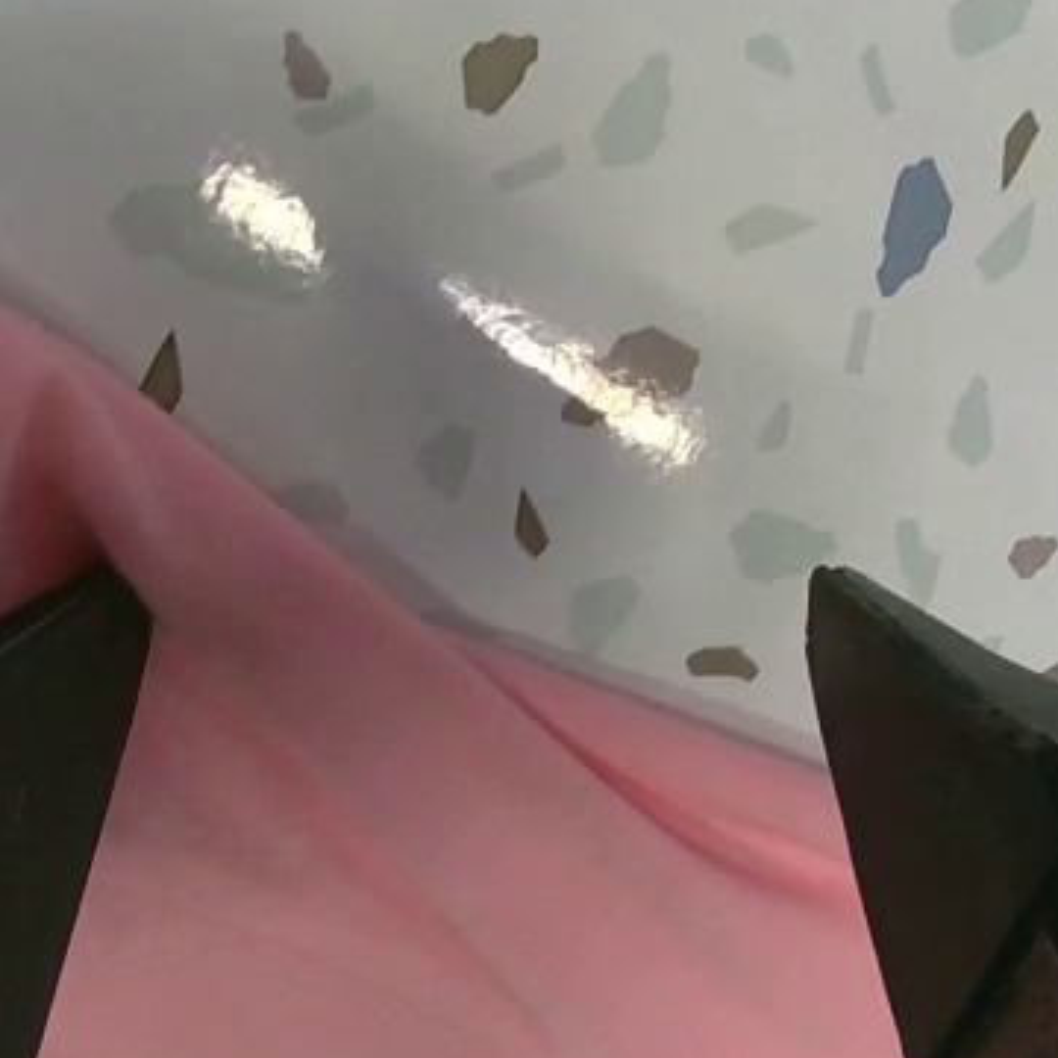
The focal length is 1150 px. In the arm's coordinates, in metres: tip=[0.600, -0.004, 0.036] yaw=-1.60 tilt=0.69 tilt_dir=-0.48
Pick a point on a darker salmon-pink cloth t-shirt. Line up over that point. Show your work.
Darker salmon-pink cloth t-shirt: pixel (407, 862)
Spot straight below the gripper: (428, 539)
Error right in the image ~ -0.006 m
Error up in the image ~ -0.047 m
Image right, in the arm's axes = (cos(yaw), sin(yaw)) = (cos(-1.60), sin(-1.60)) = (-0.029, -1.000)
Image up, in the arm's axes = (-sin(yaw), cos(yaw)) = (1.000, -0.029)
Move = error right * image right + error up * image up = -0.006 * (-0.029, -1.000) + (-0.047) * (1.000, -0.029) = (-0.047, 0.007) m
Target = tip + move = (0.600, -0.004) + (-0.047, 0.007) = (0.553, 0.003) m
Distance to move = sqrt((-0.047)**2 + 0.007**2) = 0.048 m
Lined up already (within 0.02 m)? 0.048 >= 0.02, so no
